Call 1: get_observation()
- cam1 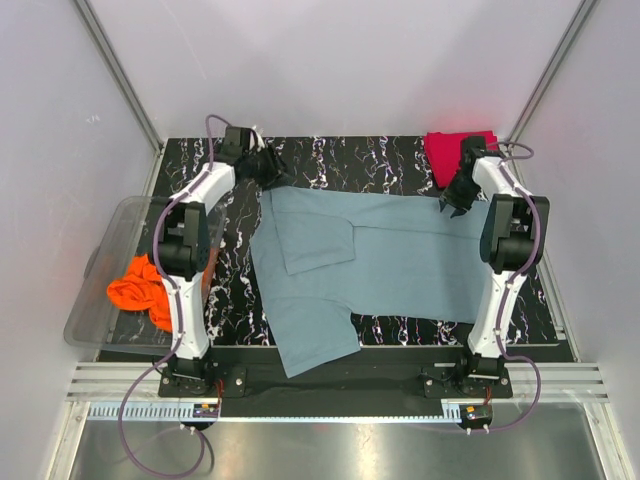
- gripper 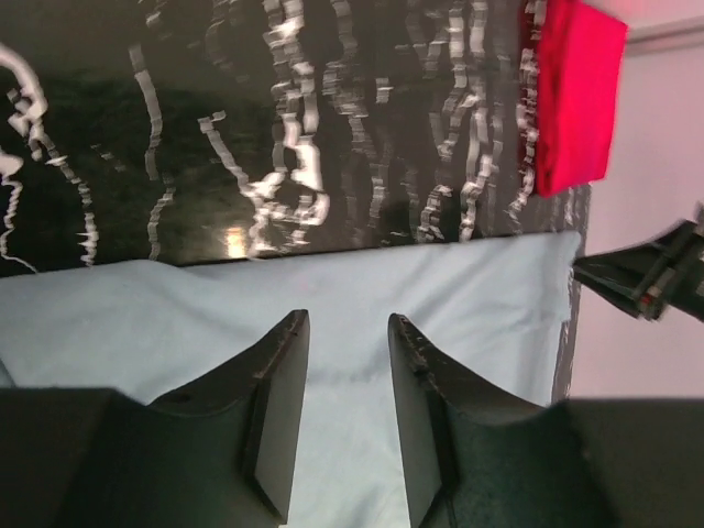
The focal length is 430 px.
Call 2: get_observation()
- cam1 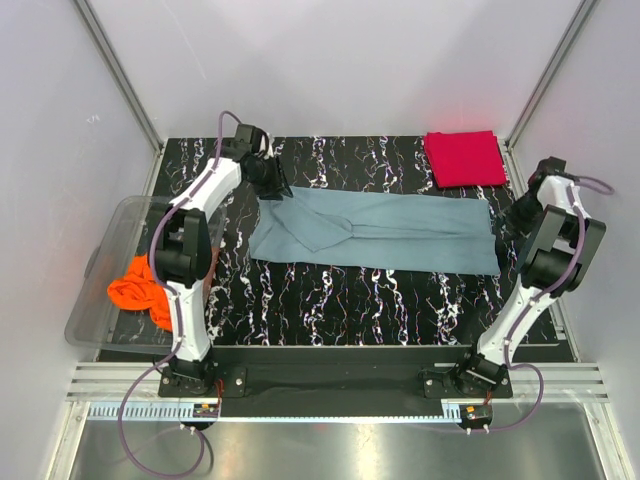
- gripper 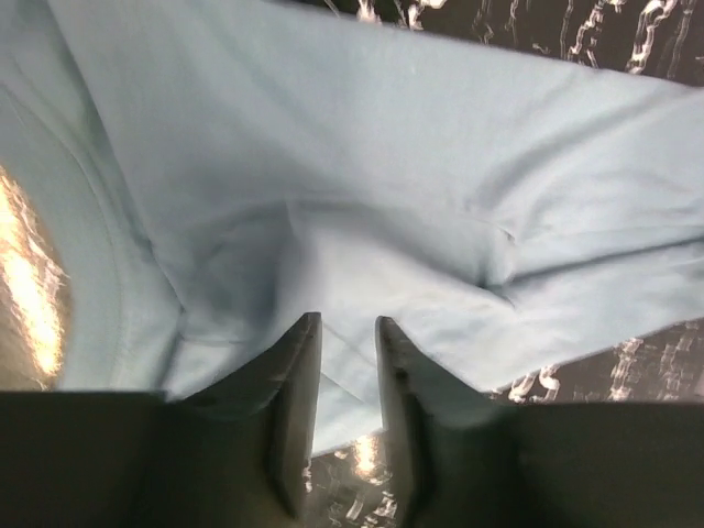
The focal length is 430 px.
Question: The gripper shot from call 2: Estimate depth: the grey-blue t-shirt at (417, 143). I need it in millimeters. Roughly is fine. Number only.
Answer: 244

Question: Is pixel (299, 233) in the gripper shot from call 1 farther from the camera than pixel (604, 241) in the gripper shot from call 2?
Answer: nope

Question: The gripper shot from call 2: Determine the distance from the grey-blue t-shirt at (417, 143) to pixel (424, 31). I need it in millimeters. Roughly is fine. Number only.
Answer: 57

